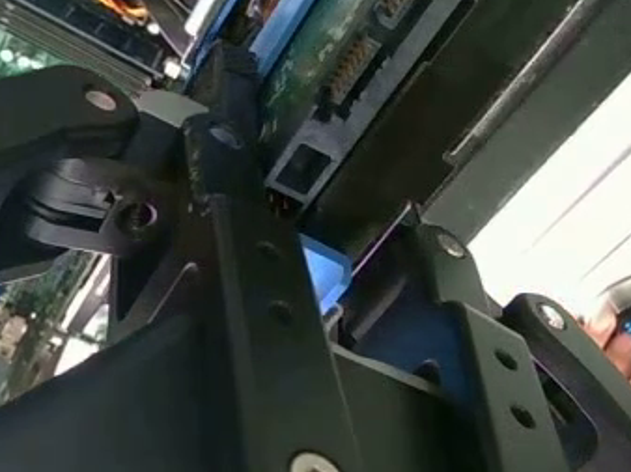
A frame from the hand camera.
[INFO] the spot at pixel (17,288) z distance from camera (millimetres): 447
[INFO] the spot at pixel (508,159) z distance from camera (millimetres): 211
[INFO] the spot at pixel (378,34) z distance from camera (millimetres): 118
[INFO] the spot at pixel (568,422) z distance from camera (millimetres): 112
[INFO] the spot at pixel (348,105) z distance from camera (millimetres): 122
[INFO] the spot at pixel (559,55) z distance from camera (millimetres): 194
